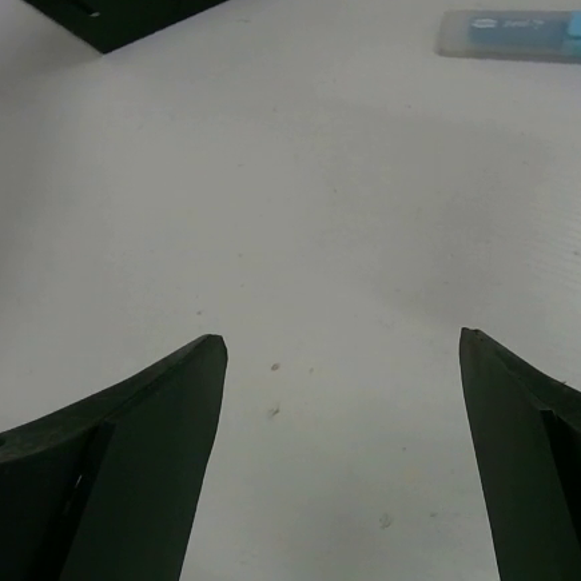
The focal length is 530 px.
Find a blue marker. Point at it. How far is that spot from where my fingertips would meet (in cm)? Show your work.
Where the fingertips would meet: at (342, 343), depth ≈ 14.9 cm
Blue marker: at (566, 36), depth ≈ 27.6 cm
Ahead = object depth − fingertip depth = 27.6 − 14.9 = 12.7 cm
Right of the fingertips ≈ 11.4 cm
Down from the fingertips ≈ -14.5 cm
Distance = √(ahead² + right² + down²) = √(12.7² + 11.4² + (-14.5)²) = 22.4 cm
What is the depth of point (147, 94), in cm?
41.2
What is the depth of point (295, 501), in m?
0.303
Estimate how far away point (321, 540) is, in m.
0.293
